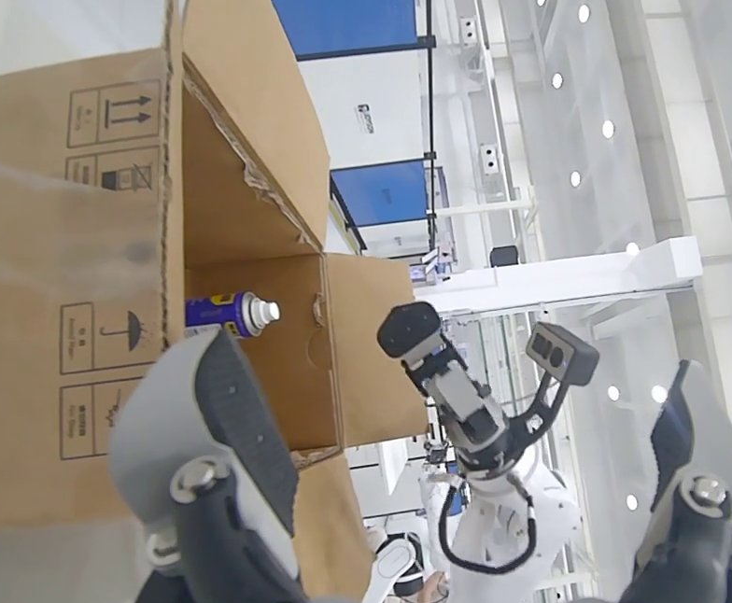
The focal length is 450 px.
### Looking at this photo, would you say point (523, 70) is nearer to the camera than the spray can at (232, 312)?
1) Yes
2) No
2) No

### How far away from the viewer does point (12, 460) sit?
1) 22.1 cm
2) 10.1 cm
1) 22.1 cm

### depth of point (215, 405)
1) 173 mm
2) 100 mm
2) 100 mm

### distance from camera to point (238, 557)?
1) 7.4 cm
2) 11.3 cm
1) 7.4 cm

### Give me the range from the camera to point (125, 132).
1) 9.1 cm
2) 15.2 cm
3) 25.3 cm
3) 25.3 cm

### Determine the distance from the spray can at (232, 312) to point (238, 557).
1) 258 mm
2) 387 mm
2) 387 mm

